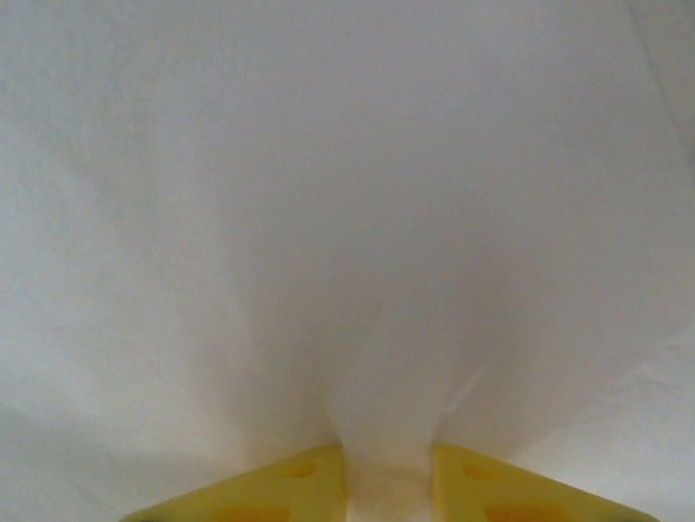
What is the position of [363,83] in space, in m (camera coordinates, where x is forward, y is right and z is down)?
(0.071, 0.002, -0.024)

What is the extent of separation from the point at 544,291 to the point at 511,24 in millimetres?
38

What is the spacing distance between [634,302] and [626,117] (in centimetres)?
2.8

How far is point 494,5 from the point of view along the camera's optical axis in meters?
0.07

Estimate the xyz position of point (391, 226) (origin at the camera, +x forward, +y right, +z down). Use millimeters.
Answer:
(75, 6, -5)

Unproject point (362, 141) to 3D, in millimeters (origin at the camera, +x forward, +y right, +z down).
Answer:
(73, 2, -17)

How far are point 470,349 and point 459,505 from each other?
0.02 metres

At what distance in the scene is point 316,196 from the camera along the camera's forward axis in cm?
7.5

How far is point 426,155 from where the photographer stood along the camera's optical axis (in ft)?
0.24

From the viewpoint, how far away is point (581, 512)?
6.2cm

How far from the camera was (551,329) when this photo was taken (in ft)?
0.26

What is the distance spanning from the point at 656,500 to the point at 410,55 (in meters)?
0.09

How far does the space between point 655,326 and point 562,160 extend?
3.1cm

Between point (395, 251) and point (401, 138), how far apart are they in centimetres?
1.6

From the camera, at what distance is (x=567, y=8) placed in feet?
0.22

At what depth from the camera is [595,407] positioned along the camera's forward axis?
8.2 centimetres

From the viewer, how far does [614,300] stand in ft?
0.25

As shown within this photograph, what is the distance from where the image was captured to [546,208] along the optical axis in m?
0.07
